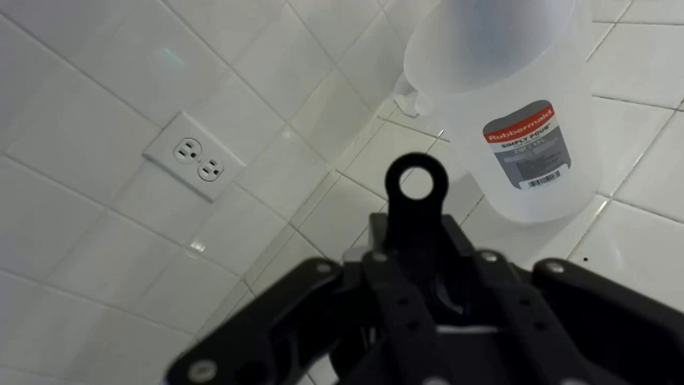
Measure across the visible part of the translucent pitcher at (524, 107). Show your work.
True size ~ 12.1 cm
Edges: (435, 116), (588, 102)
Size in the image = sqrt((588 - 435)**2 + (116 - 102)**2) = 154 px
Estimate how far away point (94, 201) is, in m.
0.45
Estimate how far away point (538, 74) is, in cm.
25.5
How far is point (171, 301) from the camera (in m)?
0.56
